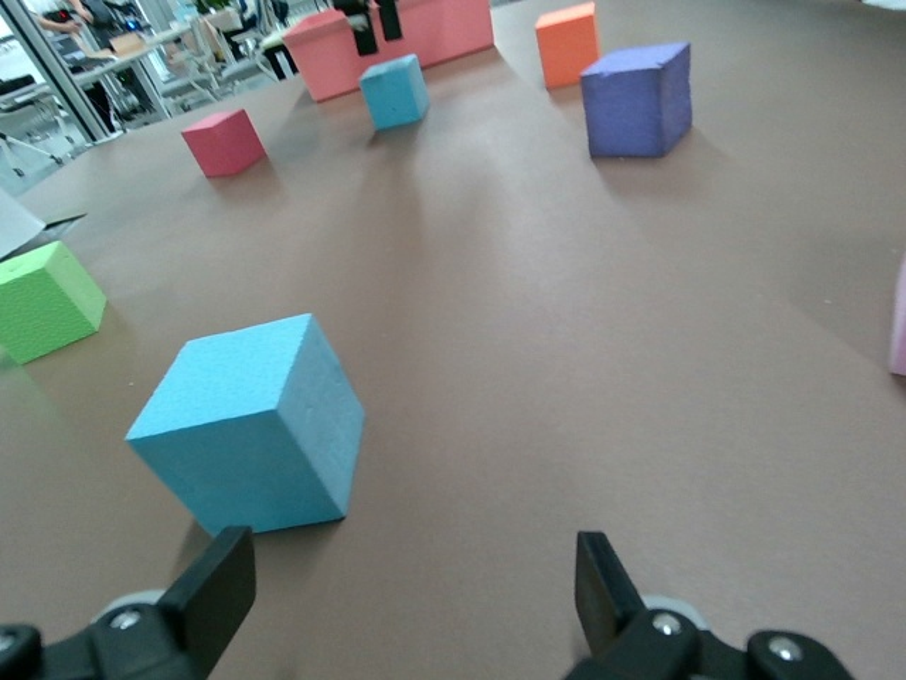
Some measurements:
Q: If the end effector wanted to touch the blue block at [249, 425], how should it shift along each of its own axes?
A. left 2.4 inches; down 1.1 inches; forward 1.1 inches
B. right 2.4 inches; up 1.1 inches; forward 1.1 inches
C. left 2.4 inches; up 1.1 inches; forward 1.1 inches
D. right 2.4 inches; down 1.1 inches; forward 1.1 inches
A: C.
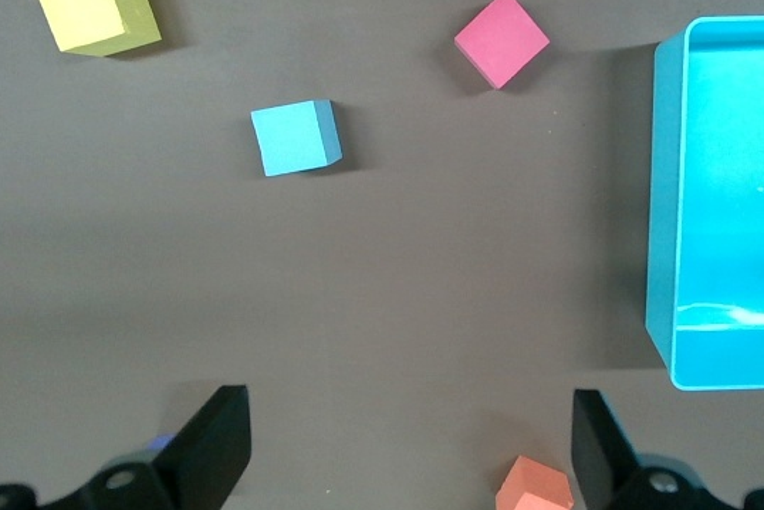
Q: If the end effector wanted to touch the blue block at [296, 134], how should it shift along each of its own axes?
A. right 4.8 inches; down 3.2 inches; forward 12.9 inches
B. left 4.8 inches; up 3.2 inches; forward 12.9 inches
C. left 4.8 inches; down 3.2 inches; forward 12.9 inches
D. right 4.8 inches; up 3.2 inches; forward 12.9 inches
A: B.
